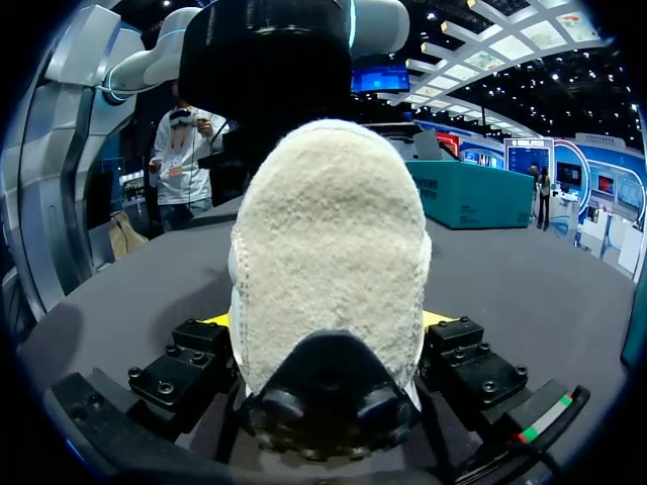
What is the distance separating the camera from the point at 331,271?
0.197ft

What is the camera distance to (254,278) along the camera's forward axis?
6.1 cm

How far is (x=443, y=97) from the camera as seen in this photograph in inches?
215.39

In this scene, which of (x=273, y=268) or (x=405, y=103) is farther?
(x=405, y=103)

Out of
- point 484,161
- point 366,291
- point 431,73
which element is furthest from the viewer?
point 484,161

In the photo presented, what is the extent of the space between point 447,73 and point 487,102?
1805 mm

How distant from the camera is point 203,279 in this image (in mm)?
213

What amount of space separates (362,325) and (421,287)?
0.022 m

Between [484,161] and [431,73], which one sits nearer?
[431,73]

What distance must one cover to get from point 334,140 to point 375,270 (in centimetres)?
4.1

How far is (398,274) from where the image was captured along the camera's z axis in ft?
0.200

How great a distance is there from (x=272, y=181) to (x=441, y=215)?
0.458 meters

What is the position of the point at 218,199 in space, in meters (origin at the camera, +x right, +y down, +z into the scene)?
(-1.382, -0.420, 2.450)

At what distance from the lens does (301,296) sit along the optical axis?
0.194 feet

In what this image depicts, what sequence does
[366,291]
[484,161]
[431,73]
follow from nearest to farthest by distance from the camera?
[366,291] → [431,73] → [484,161]

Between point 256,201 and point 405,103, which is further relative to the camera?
point 405,103

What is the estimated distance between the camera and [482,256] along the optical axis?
26.4 cm

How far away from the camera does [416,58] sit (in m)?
4.000

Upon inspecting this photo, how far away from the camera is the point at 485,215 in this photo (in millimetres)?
379

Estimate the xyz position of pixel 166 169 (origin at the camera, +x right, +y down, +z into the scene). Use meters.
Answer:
(-1.111, -0.436, 1.120)

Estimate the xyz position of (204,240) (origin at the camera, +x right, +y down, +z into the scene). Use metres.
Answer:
(-0.218, 0.015, 0.336)

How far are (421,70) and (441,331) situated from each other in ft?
22.964

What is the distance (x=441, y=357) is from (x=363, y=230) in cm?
5.6
